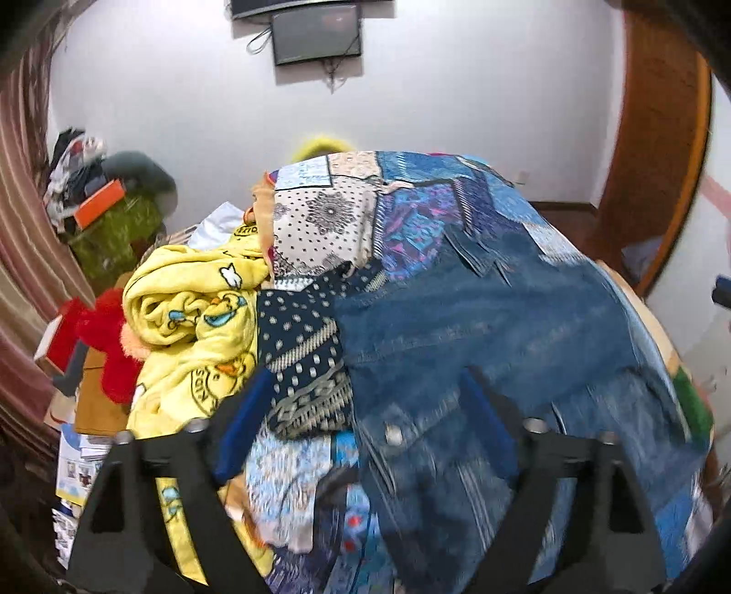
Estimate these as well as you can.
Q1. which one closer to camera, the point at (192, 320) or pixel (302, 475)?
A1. pixel (302, 475)

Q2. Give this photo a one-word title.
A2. Laundry

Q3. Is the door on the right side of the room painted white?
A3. No, the door on the right is brown.

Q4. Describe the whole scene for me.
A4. A bedroom is seen from above the bed, with dark gripper fingers with blue pads reaching in from the bottom. Fabric items and clothes are spread over a patterned cover, and more belongings are piled up to the left. A pale wall with a dark screen mounted on it stands behind, with curtains on one side and a doorway on the other.

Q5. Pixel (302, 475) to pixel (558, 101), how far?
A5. about 2096 mm

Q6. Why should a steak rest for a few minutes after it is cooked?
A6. Resting lets the juices settle back through the meat so that less runs out when it is cut.

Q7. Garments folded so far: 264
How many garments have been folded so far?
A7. So far, 264 garments have been folded.

